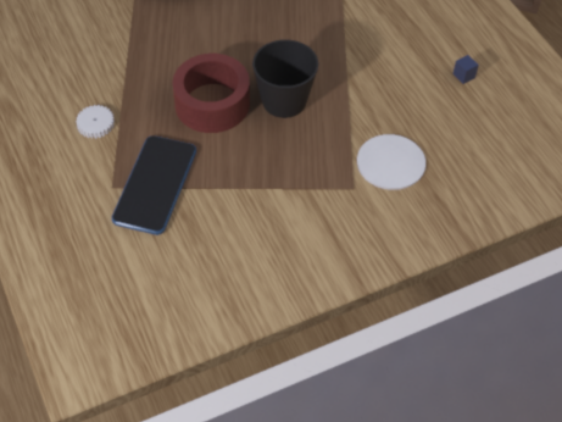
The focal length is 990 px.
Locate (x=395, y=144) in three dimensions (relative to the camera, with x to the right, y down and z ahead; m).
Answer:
(0.155, -0.090, 1.353)

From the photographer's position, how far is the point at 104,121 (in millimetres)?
1360

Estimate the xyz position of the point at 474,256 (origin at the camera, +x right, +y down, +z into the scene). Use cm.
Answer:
(24.6, 5.8, 127.7)

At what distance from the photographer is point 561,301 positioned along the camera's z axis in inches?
36.51

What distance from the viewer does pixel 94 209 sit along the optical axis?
1288mm

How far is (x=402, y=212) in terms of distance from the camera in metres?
1.293

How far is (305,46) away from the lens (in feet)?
4.437

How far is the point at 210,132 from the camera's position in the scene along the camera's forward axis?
1361mm

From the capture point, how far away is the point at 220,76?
4.587 feet

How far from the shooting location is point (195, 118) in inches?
52.87

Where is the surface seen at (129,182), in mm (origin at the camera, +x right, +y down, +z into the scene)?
(-201, -38, 1301)

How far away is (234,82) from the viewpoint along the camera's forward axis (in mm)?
1386
